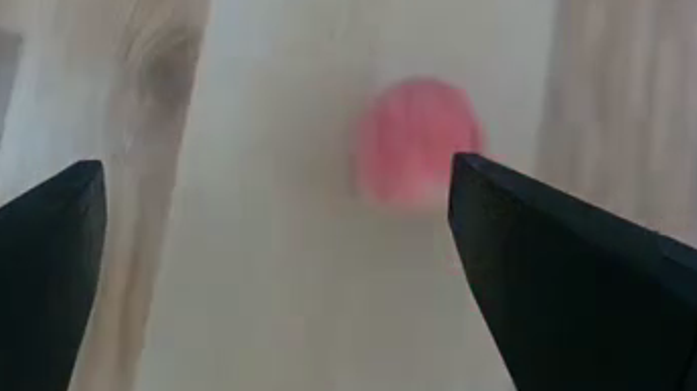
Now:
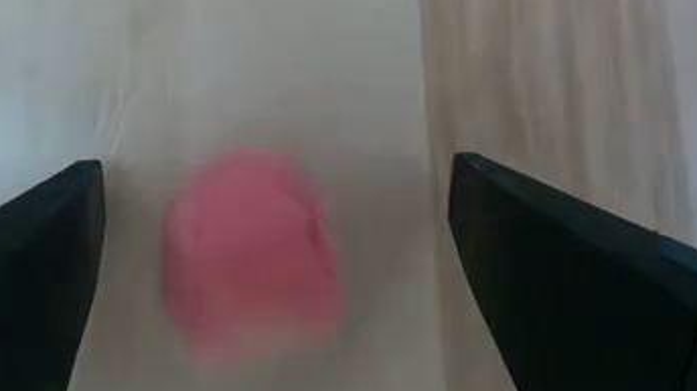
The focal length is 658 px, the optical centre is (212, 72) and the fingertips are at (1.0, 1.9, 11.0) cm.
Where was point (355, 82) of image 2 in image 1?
[498, 56]
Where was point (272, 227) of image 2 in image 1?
[444, 128]
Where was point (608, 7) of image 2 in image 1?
[687, 42]
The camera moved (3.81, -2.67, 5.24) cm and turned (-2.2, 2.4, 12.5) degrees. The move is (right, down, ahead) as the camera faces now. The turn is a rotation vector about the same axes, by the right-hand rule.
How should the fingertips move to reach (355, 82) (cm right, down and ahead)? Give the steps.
Match in image 1: (498, 56)
Lens distortion: small
With the camera's turn undone = (498, 56) rotated by (2.2, -2.4, -12.5) degrees = (454, -26)
Parallax in y = -26 - 82 = -108 px
Pixels from centre = -26 - 72 = -98 px
Depth = (focal length * move down - pixels from centre * move ahead) / parallax = (658 * (-2.67) - (-98) * 5.24) / (-108) = (-1756.86 - (-513.52)) / (-108) = -1243.34 / (-108) = 11.5 cm
Right of the camera = (x - centre x) * depth / focal length = (355 - 212) * 11.5 / 658 = 2.5 cm
Down from the camera = (y - centre y) * depth / focal length = (82 - 72) * 11.5 / 658 = 0.2 cm
From the fingertips = (right, down, depth) - fingertips = (2.5, 0.2, 11.5) - (1.0, 1.9, 11.0) = (1.5, -1.7, 0.5) cm
Would closing now pinch that exact spot? maybe
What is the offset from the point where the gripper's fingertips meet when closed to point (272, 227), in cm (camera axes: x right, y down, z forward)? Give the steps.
Match in image 1: (444, 128)
Lens distortion: small
With the camera's turn undone = (444, 128) rotated by (2.2, -2.4, -12.5) degrees = (417, 54)
Parallax in y = 54 - 227 = -173 px
Pixels from centre = 54 - 72 = -18 px
Depth = (focal length * move down - pixels from centre * move ahead) / parallax = (658 * (-2.67) - (-18) * 5.24) / (-173) = (-1756.86 - (-94.32)) / (-173) = -1662.54 / (-173) = 9.6 cm
Right of the camera = (x - centre x) * depth / focal length = (272 - 212) * 9.6 / 658 = 0.9 cm
Down from the camera = (y - centre y) * depth / focal length = (227 - 72) * 9.6 / 658 = 2.3 cm
From the fingertips = (right, down, depth) - fingertips = (0.9, 2.3, 9.6) - (1.0, 1.9, 11.0) = (-0.1, 0.4, -1.4) cm
Would closing now pinch that exact spot? yes
